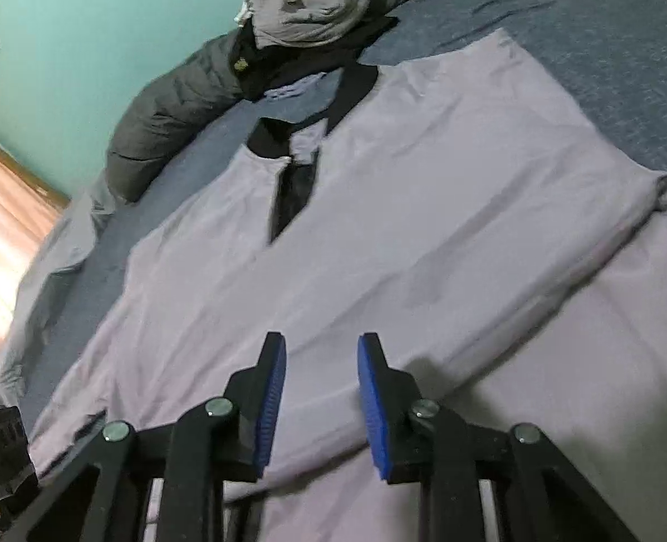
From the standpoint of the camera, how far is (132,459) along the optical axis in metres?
0.061

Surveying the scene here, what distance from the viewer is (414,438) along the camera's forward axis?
73 mm

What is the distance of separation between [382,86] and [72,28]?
1.387 m

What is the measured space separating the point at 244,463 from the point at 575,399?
0.120 m

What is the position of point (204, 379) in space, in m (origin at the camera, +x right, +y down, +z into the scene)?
(-0.097, 0.084, 0.238)

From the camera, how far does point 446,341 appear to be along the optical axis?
141 millimetres

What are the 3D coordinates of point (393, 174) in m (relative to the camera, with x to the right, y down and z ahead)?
(0.040, -0.063, 0.216)

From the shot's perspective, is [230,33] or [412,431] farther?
[230,33]

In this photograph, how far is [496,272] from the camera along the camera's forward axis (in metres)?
0.140

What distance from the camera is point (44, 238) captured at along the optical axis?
1382mm

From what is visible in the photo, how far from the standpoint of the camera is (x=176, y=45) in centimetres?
90.3

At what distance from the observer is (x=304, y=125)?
1.320ft

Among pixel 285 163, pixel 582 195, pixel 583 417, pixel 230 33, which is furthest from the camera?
pixel 230 33

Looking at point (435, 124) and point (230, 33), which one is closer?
point (435, 124)

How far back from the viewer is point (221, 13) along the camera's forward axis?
32.13 inches

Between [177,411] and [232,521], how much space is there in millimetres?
111

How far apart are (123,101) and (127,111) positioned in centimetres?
35.6

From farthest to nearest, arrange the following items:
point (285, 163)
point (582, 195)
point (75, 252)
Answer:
point (75, 252), point (285, 163), point (582, 195)

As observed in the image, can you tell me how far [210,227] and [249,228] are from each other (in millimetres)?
58

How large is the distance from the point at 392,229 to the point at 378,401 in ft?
0.408

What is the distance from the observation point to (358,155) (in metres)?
0.250

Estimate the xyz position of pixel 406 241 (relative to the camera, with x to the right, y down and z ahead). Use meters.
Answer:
(0.040, -0.016, 0.183)

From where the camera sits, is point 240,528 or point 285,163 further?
point 285,163
